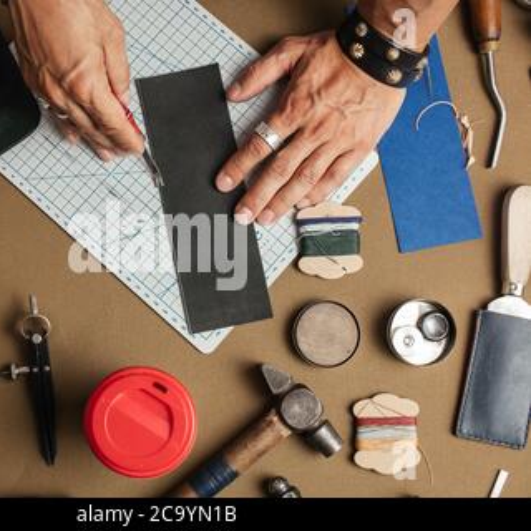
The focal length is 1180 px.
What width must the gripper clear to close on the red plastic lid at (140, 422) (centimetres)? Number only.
9.1
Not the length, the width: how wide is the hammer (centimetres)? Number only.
9.8
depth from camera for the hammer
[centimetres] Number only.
103.2
